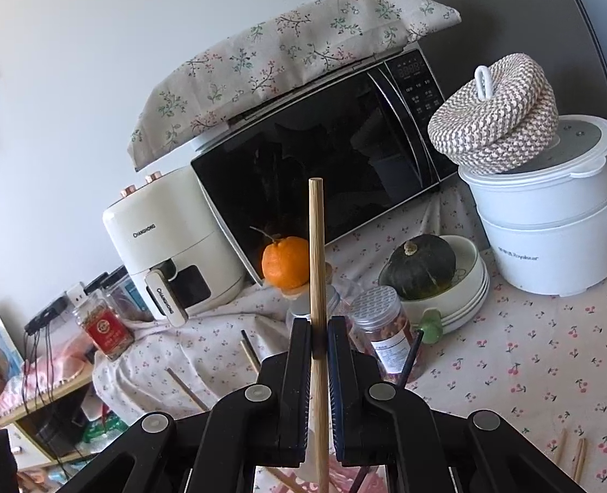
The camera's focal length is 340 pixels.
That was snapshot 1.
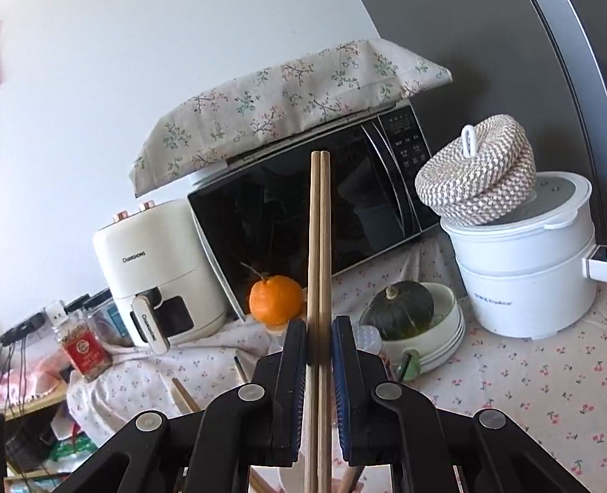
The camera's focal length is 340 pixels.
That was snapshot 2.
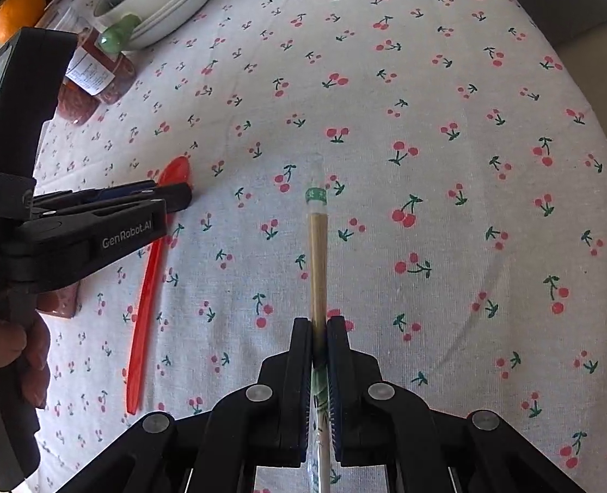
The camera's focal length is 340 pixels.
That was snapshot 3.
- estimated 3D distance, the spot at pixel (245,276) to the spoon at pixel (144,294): 3 in
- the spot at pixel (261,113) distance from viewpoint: 9 in
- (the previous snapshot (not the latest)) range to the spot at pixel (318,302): 5 in
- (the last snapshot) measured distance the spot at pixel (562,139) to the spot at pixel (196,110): 10 in
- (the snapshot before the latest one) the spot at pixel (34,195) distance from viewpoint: 30 in
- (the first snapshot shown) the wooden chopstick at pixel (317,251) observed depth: 5 in
